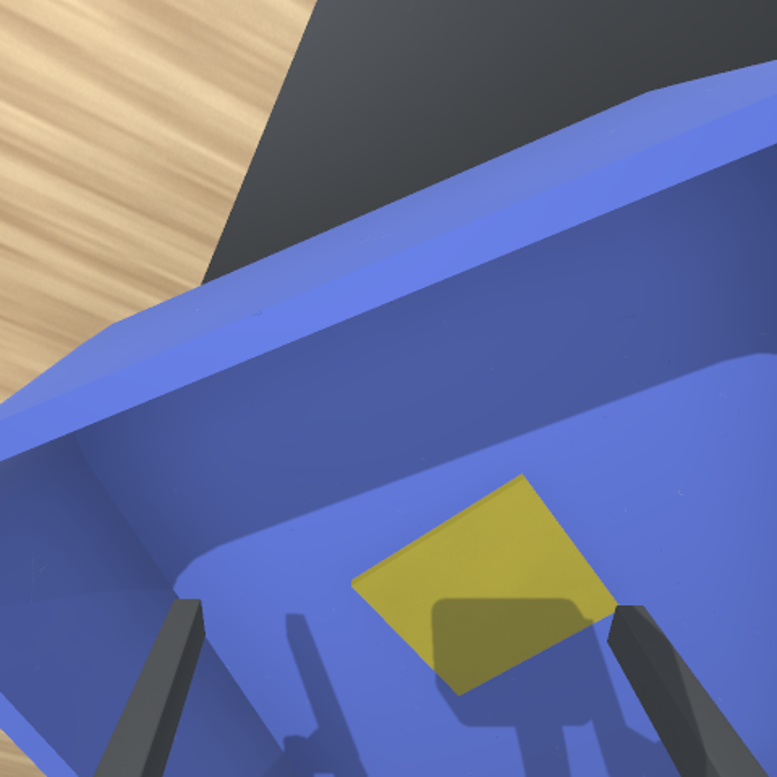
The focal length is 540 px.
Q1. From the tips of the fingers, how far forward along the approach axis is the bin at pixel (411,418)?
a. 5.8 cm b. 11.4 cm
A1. a.

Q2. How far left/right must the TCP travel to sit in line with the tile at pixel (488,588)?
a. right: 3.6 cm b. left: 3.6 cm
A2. a.

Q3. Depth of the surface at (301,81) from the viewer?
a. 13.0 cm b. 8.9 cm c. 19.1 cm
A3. a.

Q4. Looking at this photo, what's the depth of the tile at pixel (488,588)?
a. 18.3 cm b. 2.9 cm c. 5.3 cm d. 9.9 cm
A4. a.

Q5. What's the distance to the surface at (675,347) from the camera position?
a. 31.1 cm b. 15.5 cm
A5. b.

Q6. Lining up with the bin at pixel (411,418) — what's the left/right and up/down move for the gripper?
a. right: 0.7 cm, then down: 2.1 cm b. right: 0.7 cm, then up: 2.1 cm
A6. b.

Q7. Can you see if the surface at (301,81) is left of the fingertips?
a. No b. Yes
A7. b.

